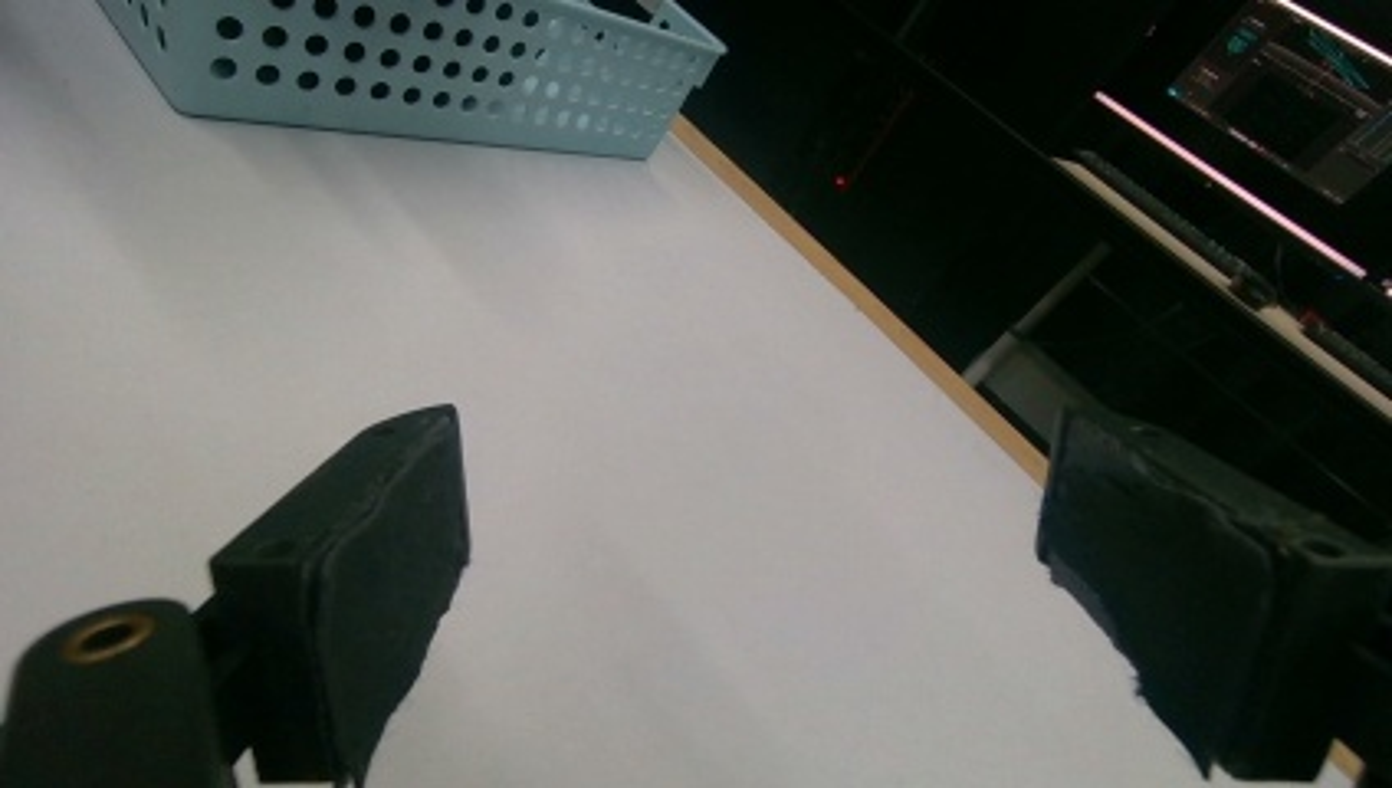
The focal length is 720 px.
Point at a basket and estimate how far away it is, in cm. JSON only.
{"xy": [549, 73], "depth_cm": 35.5}
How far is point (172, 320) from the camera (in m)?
0.201
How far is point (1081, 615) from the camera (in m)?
0.343
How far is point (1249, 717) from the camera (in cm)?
6.6
